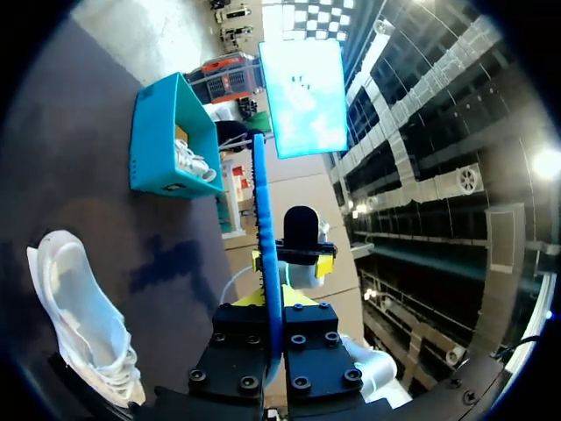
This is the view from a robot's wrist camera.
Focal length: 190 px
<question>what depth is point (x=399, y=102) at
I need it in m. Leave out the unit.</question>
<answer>3.67</answer>
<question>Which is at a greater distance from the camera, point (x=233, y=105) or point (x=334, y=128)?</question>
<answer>point (x=233, y=105)</answer>
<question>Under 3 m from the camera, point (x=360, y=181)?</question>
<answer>No.</answer>
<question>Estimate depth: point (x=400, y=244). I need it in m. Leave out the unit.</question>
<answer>5.52</answer>
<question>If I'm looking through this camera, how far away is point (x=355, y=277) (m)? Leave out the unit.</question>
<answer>2.05</answer>
